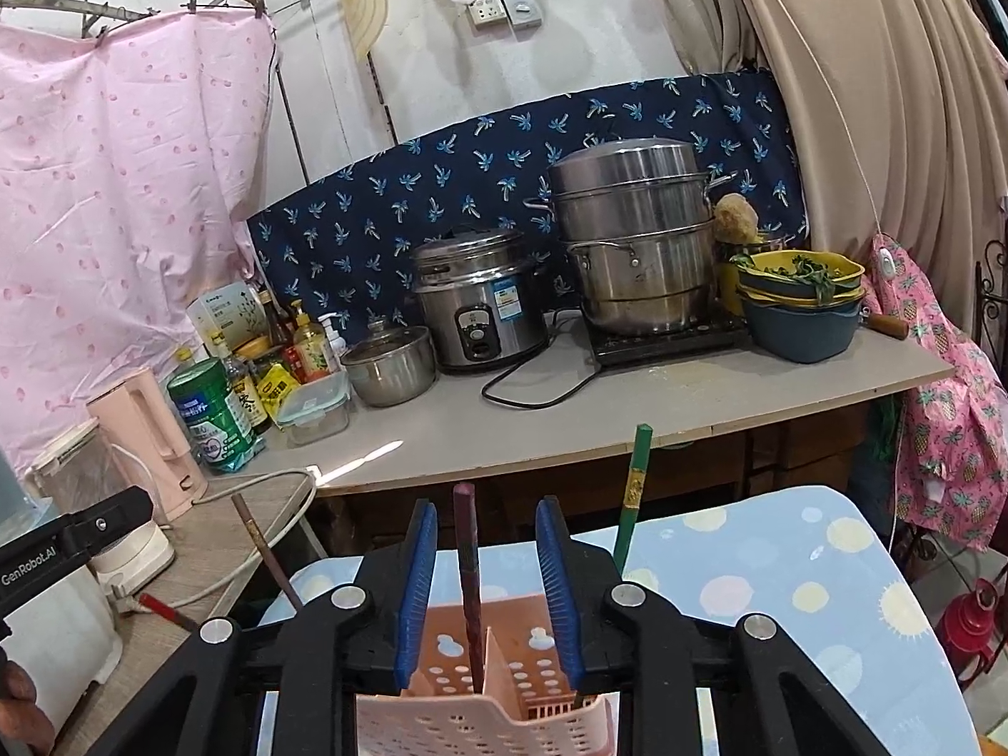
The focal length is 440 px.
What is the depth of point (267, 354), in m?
0.945
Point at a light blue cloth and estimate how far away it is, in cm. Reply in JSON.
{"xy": [797, 554], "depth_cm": 32.6}
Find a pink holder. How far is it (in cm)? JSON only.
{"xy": [520, 731], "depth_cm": 19.6}
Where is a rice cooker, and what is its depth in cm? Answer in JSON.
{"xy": [476, 286], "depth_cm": 79.7}
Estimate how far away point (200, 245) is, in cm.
89.4
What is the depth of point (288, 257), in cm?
111.2
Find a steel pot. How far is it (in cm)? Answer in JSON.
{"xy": [389, 367], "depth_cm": 82.4}
